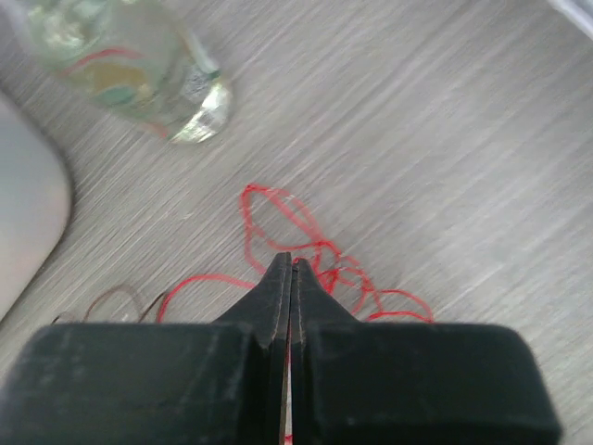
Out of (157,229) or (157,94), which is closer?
(157,94)

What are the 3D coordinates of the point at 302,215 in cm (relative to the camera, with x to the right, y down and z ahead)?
(0.3, -0.5, 25.7)

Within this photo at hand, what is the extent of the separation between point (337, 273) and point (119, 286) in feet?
0.565

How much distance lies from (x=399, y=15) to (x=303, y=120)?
99 millimetres

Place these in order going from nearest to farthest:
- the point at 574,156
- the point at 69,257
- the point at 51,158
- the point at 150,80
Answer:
the point at 150,80, the point at 574,156, the point at 51,158, the point at 69,257

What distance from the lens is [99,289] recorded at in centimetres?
28.9

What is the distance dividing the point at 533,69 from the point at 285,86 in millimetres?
165

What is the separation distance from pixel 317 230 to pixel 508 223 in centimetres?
12.3

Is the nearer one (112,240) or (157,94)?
(157,94)

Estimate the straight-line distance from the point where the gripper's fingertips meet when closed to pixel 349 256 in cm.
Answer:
10.6

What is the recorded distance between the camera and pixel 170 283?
27.6 centimetres

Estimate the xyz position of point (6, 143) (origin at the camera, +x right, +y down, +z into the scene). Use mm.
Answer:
(-191, -52, 236)

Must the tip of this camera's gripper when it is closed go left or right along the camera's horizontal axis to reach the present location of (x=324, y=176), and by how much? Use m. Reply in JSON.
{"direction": "right", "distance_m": 0.022}

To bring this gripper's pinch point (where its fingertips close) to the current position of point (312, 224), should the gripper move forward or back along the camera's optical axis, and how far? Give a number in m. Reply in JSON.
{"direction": "forward", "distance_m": 0.105}

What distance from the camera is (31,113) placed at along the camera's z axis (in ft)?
1.029

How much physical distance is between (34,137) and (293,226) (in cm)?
20.4

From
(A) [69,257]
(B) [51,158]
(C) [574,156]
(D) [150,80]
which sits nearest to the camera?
(D) [150,80]

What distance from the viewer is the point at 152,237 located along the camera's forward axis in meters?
0.281

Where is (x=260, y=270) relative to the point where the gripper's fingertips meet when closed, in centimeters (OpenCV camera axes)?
(-2.4, 1.7, 11.2)

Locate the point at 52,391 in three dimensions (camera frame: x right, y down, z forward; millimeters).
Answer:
(-21, 15, 31)

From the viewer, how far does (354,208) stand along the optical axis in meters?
0.250

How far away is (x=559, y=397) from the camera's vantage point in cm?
21.6

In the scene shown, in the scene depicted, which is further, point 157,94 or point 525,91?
point 525,91

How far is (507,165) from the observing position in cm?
23.1

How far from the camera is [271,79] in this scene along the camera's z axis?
0.268 meters

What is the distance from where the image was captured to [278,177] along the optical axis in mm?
263

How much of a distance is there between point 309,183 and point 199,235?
0.091 metres
